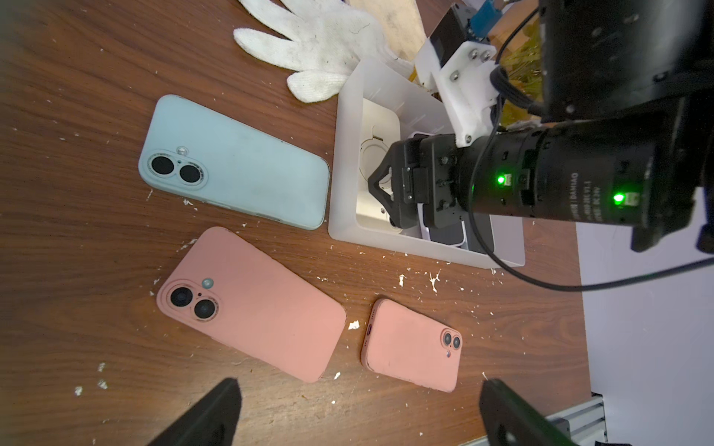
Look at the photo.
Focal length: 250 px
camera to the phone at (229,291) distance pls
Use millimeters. Approximately 210 millimeters
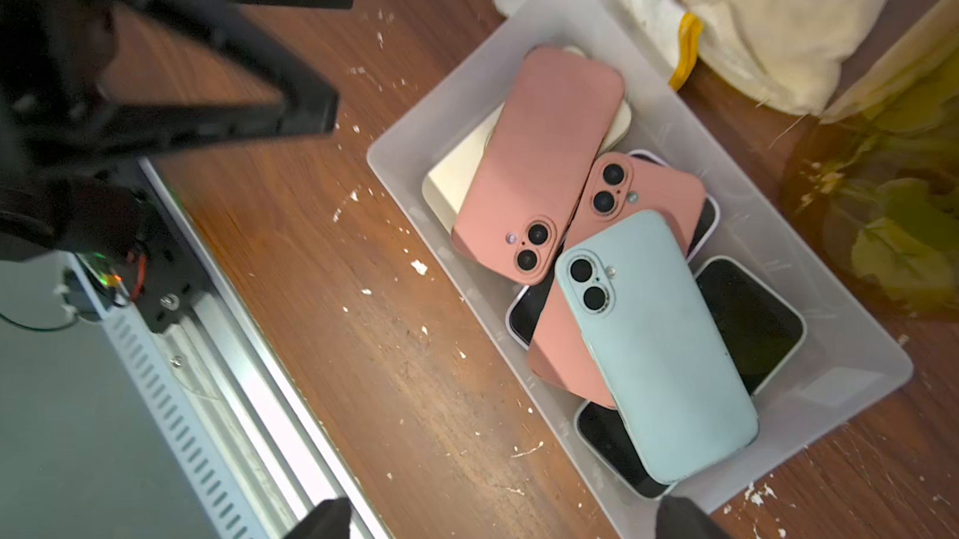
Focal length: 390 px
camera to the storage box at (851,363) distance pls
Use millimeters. Approximately 242 millimeters
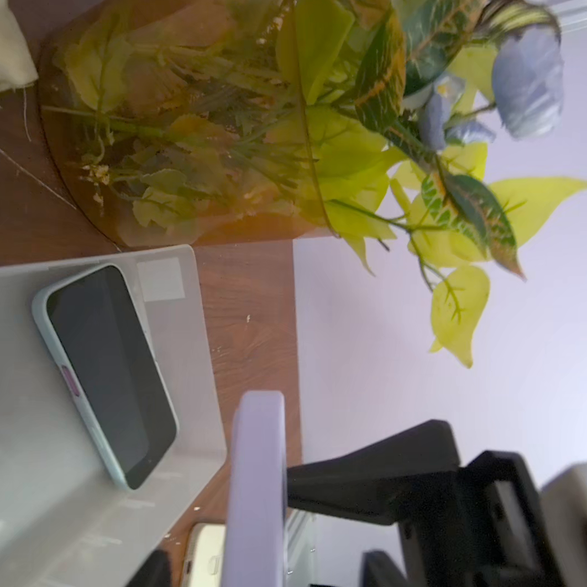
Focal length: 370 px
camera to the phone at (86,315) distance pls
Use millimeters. Approximately 253 millimeters
